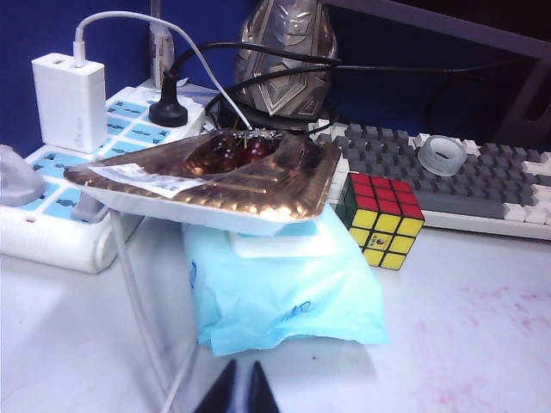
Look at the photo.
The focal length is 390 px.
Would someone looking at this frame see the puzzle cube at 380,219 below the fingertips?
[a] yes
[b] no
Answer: [b]
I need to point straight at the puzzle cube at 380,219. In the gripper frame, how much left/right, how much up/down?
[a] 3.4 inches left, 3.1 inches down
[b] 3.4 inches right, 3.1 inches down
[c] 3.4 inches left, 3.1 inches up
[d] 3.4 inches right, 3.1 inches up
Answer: [b]
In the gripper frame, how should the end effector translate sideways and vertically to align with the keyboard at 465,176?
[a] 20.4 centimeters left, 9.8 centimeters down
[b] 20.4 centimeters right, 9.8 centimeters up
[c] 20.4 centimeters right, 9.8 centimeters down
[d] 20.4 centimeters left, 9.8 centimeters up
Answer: [c]
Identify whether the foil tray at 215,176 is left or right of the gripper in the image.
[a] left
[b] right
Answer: [a]
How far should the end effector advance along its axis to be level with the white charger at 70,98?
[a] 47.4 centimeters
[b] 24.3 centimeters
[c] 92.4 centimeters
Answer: [b]
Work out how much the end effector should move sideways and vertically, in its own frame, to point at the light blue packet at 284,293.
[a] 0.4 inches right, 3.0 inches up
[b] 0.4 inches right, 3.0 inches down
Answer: [b]
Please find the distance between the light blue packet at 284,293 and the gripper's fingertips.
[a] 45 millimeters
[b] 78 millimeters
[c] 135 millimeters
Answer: [c]
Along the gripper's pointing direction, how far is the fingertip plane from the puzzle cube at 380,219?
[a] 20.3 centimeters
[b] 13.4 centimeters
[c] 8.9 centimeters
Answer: [a]
